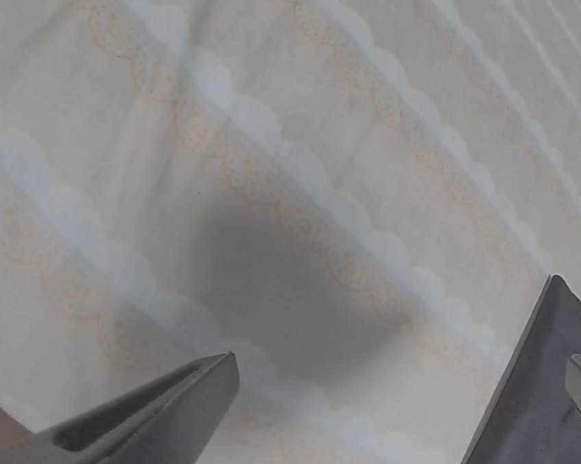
Query: Which is at a greater distance from the camera, the surface at (423,421) or the surface at (553,144)? Answer in a sentence.
Result: The surface at (553,144) is the more distant one.
Query: Which is at a greater distance from the camera, the surface at (138,58) or the surface at (480,72)? Answer in a sentence.
Result: The surface at (480,72) is the more distant one.
Query: Which is at a greater distance from the camera, the surface at (96,339) or the surface at (368,269)? Answer in a sentence.
Result: The surface at (368,269) is the more distant one.
Query: Distance between the surface at (480,72) and the surface at (138,58) please
Use cm. Answer in a sentence.
Result: The distance is about 20 cm.
Query: Is the camera more than 10 cm away from the surface at (222,94)? True or false?
Result: True.
Query: Can you estimate how far the surface at (423,421) is from the surface at (222,94)? Use cm. Answer in a sentence.
Result: I get 18 cm.
